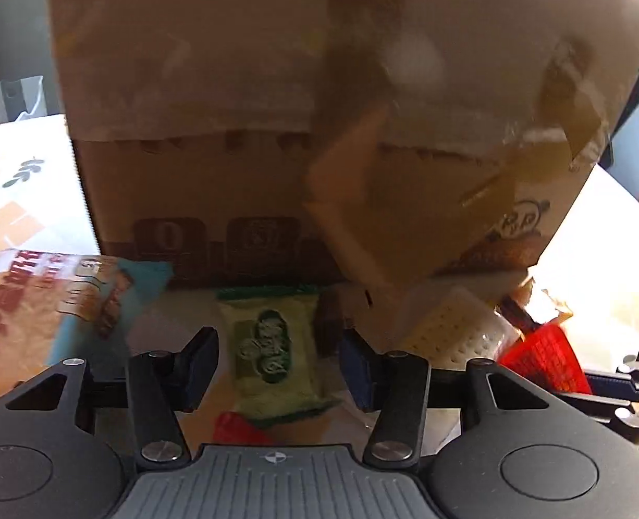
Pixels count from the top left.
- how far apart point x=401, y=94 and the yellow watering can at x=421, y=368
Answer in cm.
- Not in this picture.
